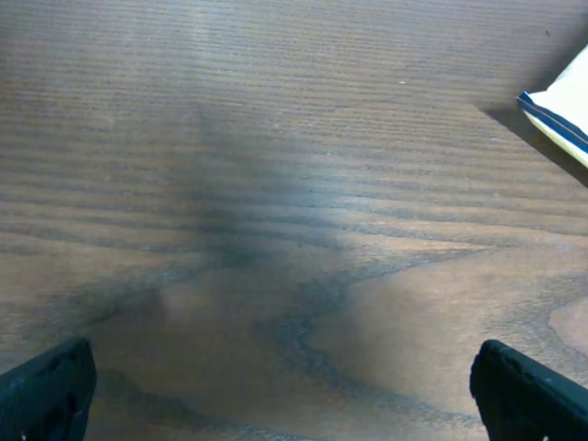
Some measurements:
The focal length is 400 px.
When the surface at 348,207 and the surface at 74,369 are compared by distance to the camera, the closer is the surface at 74,369.
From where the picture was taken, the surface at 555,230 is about 19.6 centimeters away.
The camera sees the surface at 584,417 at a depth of 6.2 centimeters.
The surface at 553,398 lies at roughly 6.9 centimeters from the camera.
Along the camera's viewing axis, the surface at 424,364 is 16.2 centimeters out.
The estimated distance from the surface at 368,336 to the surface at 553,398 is 9.6 centimeters.
